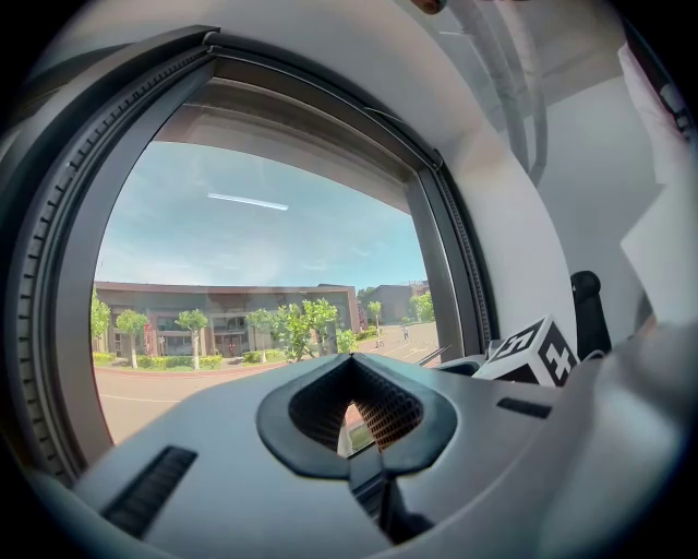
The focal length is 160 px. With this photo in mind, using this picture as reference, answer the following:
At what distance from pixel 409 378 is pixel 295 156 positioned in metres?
0.540

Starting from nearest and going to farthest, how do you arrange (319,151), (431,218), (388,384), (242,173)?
(388,384)
(242,173)
(319,151)
(431,218)

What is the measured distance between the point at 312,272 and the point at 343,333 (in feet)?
0.581

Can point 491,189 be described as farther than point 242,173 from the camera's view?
Yes

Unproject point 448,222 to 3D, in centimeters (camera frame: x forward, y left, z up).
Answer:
(52.3, -35.0, 20.9)

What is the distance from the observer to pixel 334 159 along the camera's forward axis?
1.498 ft

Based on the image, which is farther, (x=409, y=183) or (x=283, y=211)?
(x=409, y=183)

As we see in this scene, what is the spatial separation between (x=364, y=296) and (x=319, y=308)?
141 mm

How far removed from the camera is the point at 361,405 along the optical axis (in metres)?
0.093

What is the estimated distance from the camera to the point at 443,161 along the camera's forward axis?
0.551m

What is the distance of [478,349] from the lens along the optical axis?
44.9 centimetres

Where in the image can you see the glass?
[263, 250]

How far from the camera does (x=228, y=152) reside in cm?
29.0

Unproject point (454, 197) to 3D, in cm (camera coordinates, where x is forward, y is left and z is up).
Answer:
(52.8, -39.2, 31.7)

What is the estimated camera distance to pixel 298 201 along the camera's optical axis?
39.6 cm

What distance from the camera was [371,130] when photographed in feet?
1.293

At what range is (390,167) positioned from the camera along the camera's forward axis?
0.583m

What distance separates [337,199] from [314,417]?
50.3 centimetres
